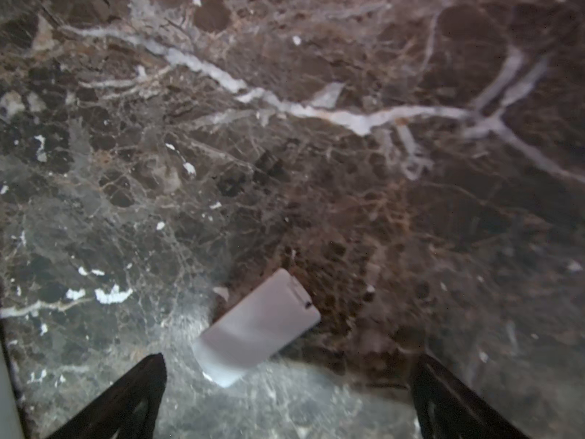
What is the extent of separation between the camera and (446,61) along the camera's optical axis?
95mm

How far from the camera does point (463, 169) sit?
0.096 meters

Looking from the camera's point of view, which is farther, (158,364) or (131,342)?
(131,342)

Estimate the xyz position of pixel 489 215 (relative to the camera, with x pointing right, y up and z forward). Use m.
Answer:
(0.075, 0.001, 0.096)

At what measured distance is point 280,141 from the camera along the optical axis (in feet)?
0.343

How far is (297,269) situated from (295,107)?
6.4 cm

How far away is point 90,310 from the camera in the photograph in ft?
0.400

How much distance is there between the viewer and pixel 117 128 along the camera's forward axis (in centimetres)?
11.4

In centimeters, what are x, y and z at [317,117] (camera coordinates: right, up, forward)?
(1.0, 3.9, 10.2)

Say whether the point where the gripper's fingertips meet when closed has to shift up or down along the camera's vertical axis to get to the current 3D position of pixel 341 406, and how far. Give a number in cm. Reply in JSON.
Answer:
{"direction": "down", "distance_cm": 2.4}

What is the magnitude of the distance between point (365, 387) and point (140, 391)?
87 millimetres

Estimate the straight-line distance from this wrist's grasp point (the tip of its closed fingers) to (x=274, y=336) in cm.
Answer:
1.6

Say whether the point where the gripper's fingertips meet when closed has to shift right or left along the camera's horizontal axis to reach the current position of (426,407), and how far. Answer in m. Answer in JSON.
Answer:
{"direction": "right", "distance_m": 0.048}

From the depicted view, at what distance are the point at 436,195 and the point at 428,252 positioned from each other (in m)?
0.021

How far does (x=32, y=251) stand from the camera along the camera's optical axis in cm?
12.5

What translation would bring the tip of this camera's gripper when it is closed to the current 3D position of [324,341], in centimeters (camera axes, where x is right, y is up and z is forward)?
(1.8, 0.3, 1.4)

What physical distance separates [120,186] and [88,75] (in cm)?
5.0

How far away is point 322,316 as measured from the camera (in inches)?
4.18

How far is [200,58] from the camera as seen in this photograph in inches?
4.21

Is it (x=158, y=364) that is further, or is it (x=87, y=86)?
(x=87, y=86)

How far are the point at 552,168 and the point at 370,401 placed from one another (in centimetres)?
11.0

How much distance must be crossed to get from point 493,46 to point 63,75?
0.599 feet

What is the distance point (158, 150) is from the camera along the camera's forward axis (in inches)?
4.41

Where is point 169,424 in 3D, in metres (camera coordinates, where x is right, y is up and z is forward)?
(-0.062, -0.097, 0.120)
